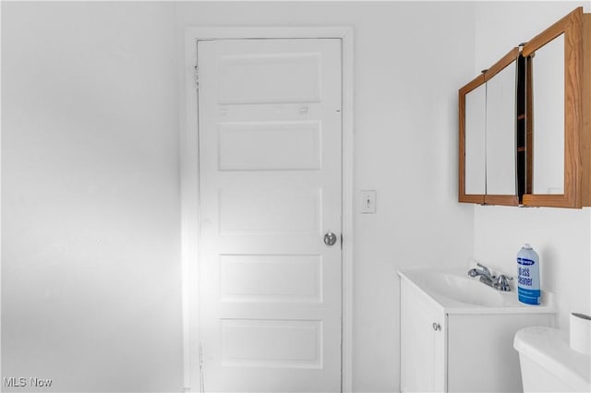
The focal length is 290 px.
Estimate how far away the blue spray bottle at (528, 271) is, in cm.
110.8
